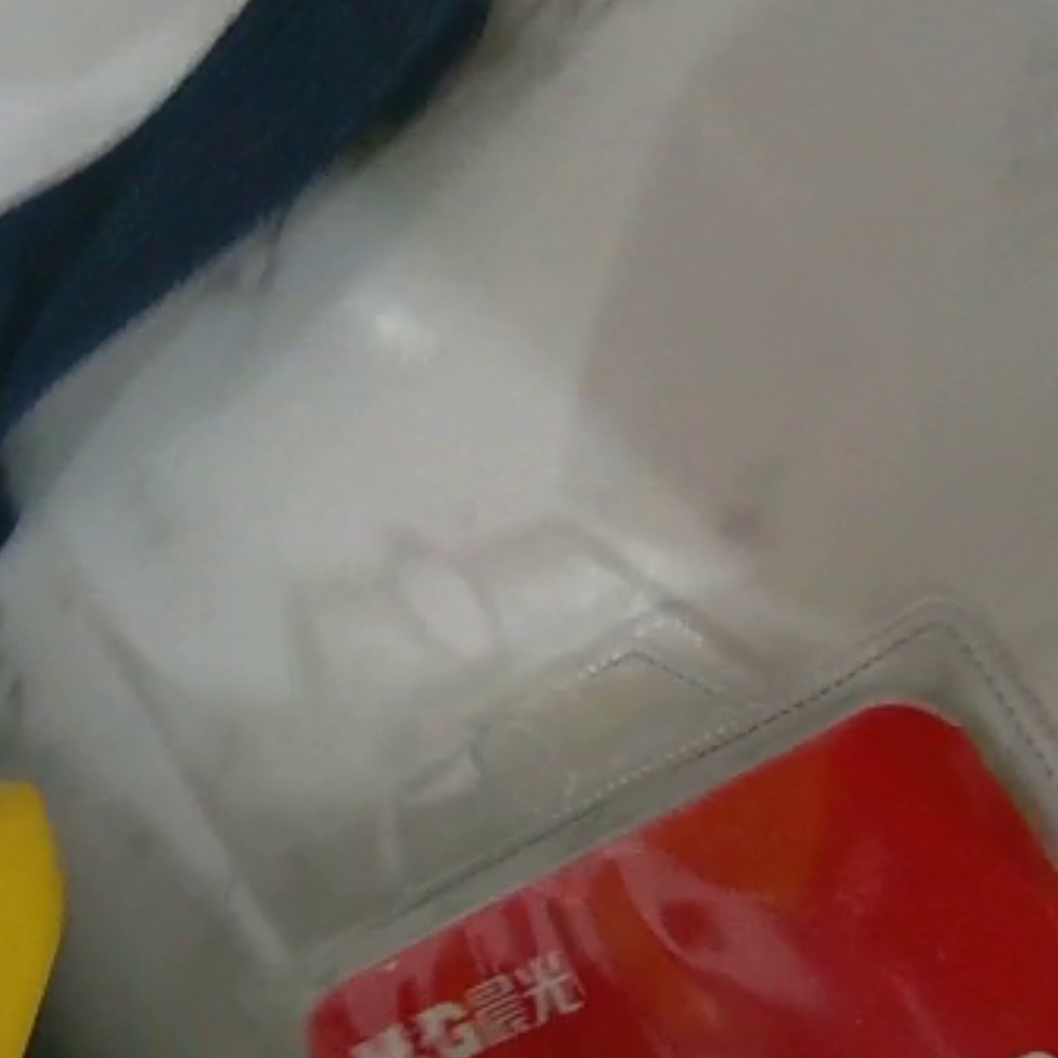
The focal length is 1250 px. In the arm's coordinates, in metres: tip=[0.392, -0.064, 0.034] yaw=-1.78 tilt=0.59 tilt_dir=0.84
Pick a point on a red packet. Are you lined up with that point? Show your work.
Red packet: at (847, 936)
Spot straight below the gripper: (713, 742)
Offset right in the image ≈ 0.014 m
Offset up in the image ≈ -0.013 m
Image right, in the arm's axes = (cos(yaw), sin(yaw)) = (cos(-1.78), sin(-1.78)) = (-0.208, -0.978)
Image up, in the arm's axes = (-sin(yaw), cos(yaw)) = (0.978, -0.208)
Move = offset right × image right + offset up × image up = 0.014 × (-0.208, -0.978) + (-0.013) × (0.978, -0.208) = (-0.016, -0.011) m
New position = tip + move = (0.392, -0.064) + (-0.016, -0.011) = (0.376, -0.075) m
Length of the move = √((-0.016)² + (-0.011)²) = 0.019 m
Lined up (within 0.02 m)? 0.019 < 0.02, so yes
